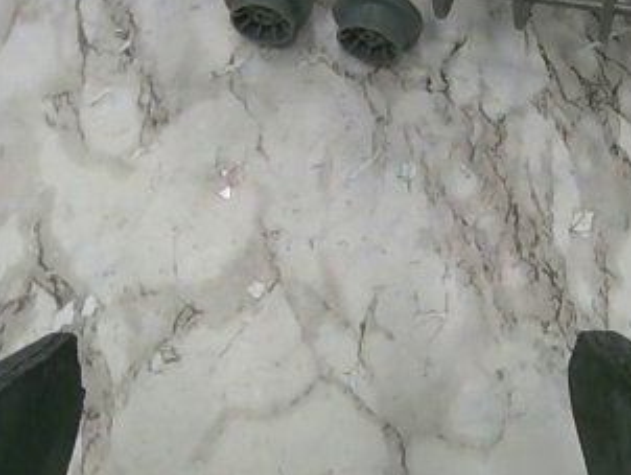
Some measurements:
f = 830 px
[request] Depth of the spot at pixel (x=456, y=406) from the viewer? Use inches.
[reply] 11.1 inches
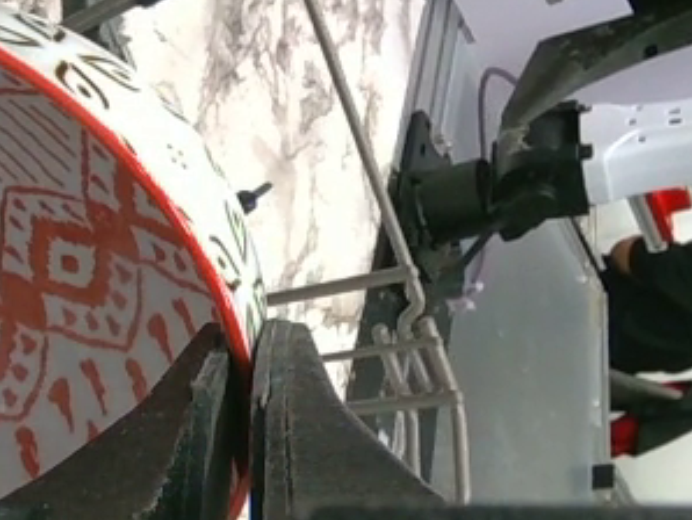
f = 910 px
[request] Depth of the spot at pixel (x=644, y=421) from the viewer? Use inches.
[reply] 81.4 inches
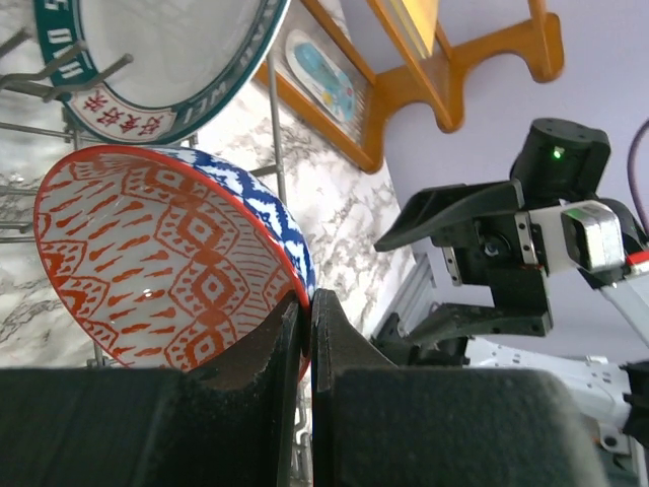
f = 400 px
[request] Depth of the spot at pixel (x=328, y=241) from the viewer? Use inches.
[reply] 22.5 inches
